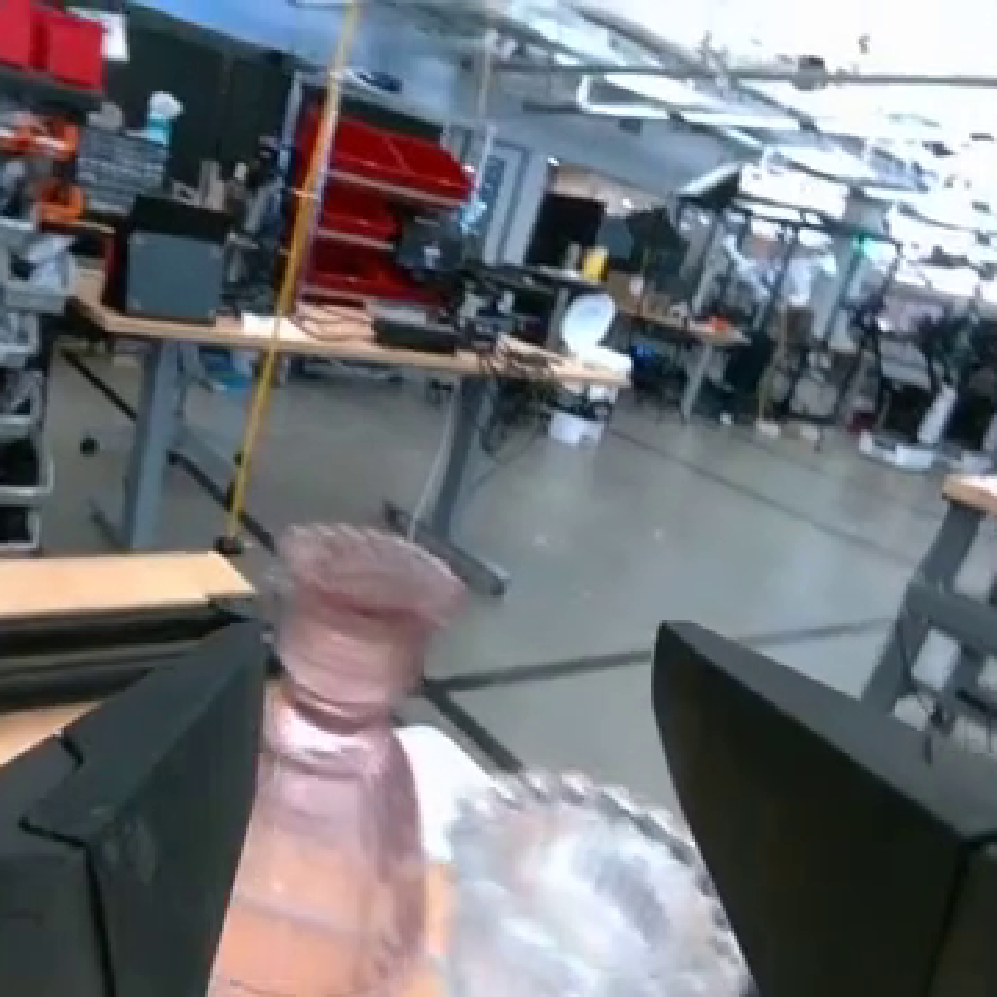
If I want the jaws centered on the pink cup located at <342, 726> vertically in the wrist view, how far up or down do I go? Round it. down: 2 inches
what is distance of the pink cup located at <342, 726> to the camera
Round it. ~7 inches
